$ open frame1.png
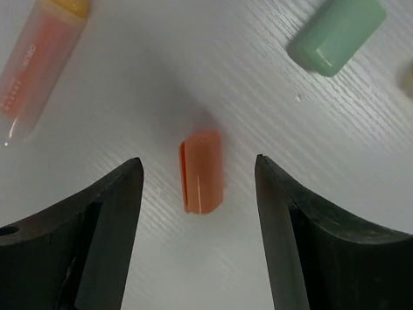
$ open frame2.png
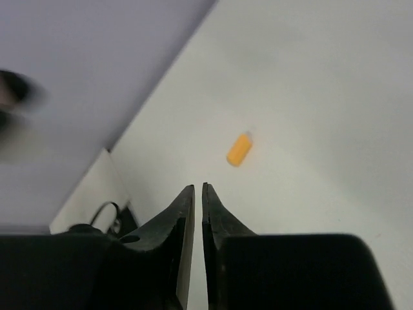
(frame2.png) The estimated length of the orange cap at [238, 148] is 0.055 m.
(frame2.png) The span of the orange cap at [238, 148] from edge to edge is 0.024 m.
